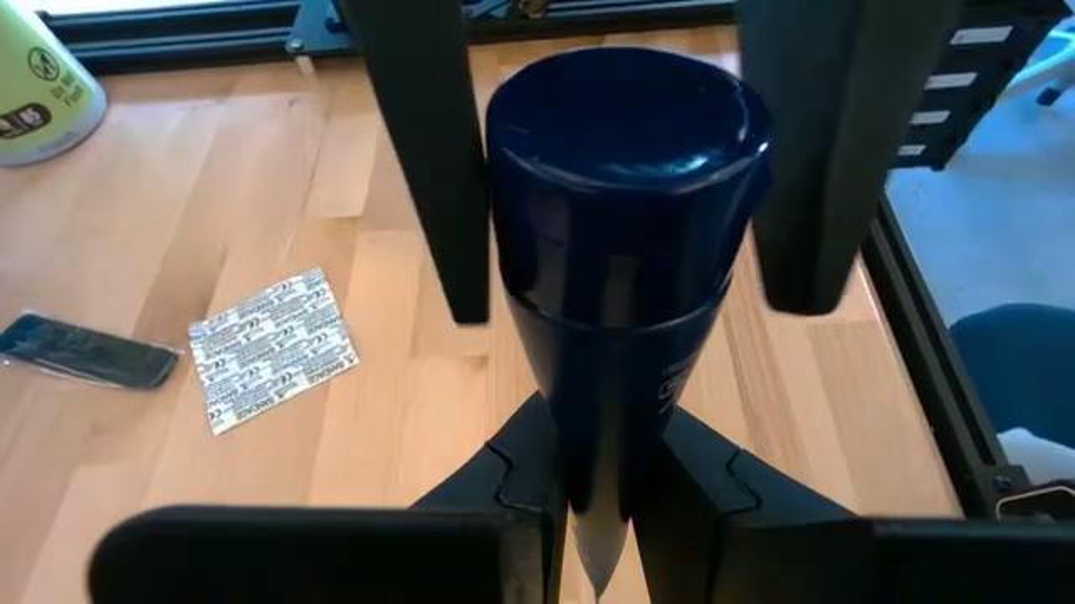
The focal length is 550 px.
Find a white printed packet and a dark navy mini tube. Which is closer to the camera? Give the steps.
White printed packet: pixel (271, 346), depth ~ 33.6 cm
Dark navy mini tube: pixel (629, 126), depth ~ 5.3 cm
Compare the depths: 5.3 < 33.6
Answer: dark navy mini tube
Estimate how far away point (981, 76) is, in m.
0.498
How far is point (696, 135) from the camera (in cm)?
5.1
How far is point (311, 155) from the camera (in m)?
0.423
